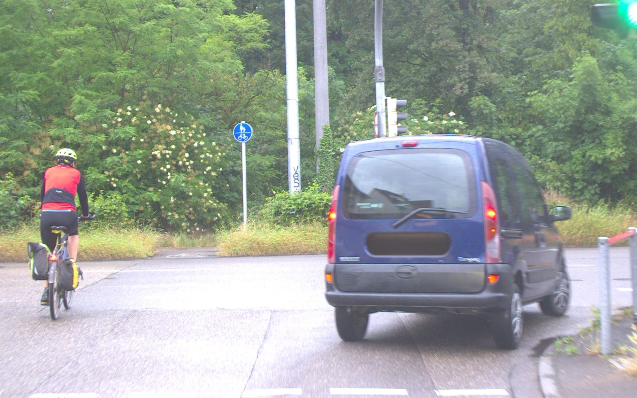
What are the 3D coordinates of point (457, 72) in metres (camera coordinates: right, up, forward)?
(4.08, 3.69, 35.07)

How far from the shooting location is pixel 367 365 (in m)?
9.35

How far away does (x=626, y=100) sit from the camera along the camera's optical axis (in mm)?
30821

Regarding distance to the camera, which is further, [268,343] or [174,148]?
[174,148]

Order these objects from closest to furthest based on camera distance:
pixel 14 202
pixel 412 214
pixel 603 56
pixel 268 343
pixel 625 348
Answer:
1. pixel 625 348
2. pixel 412 214
3. pixel 268 343
4. pixel 14 202
5. pixel 603 56

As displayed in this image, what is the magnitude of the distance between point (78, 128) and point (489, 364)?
20.7 metres

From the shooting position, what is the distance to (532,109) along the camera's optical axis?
1383 inches

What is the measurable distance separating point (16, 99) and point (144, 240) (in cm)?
725

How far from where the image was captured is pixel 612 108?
30.9 metres

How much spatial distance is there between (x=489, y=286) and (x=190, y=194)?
847 inches

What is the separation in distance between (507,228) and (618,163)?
21.9 m

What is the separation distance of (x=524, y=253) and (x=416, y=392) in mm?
2003

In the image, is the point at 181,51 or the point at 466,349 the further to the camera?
the point at 181,51

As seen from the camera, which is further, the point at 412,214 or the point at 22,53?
the point at 22,53

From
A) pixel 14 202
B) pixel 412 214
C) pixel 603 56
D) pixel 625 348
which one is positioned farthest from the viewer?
pixel 603 56

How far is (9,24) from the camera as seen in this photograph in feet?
97.4

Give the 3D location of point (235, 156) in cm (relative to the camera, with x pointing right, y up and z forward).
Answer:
(-224, 113, 3215)

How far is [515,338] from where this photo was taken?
9798mm

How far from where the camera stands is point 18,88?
30.9 metres

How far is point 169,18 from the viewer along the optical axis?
31546 millimetres

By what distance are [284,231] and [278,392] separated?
53.4 feet

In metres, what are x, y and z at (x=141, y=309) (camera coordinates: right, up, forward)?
(-2.00, -1.25, 13.51)

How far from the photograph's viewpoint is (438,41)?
35.0 meters
